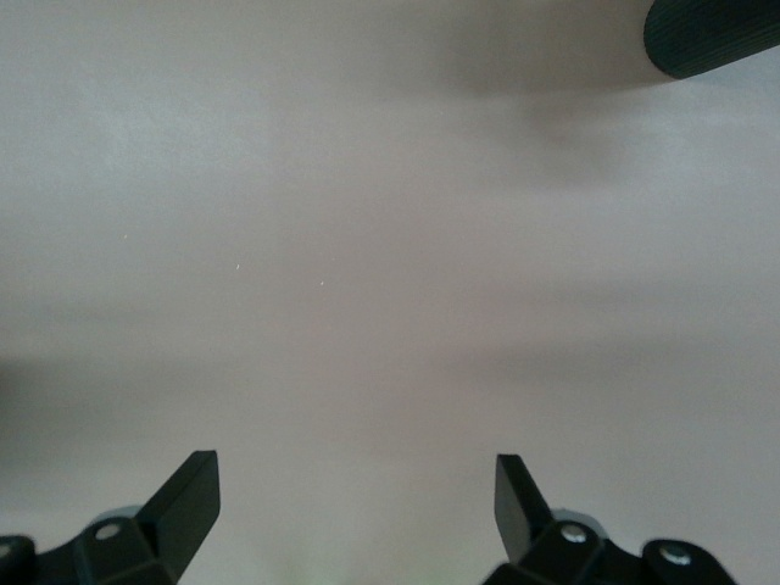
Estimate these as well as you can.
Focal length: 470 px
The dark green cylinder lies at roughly 44 cm from the camera.
